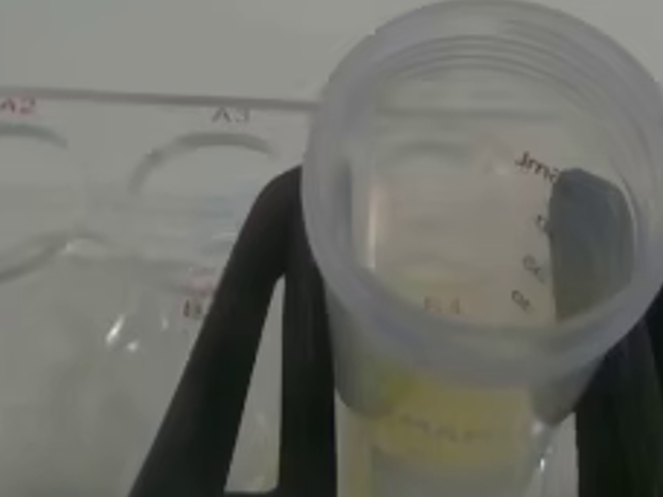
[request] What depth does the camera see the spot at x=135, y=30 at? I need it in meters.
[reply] 0.263
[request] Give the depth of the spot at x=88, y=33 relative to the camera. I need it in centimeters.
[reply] 26.2
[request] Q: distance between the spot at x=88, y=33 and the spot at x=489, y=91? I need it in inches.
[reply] 7.2
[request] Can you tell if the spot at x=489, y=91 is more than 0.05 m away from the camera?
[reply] yes
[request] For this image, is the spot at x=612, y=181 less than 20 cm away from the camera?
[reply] yes
